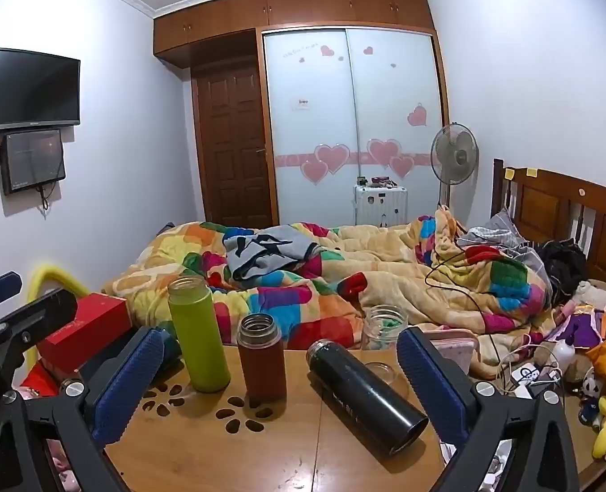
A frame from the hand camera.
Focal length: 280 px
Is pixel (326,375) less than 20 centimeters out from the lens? no
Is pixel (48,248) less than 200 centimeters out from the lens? yes
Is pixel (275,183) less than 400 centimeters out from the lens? yes
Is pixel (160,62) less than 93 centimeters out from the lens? no
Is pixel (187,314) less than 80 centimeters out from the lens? yes
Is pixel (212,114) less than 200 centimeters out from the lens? no
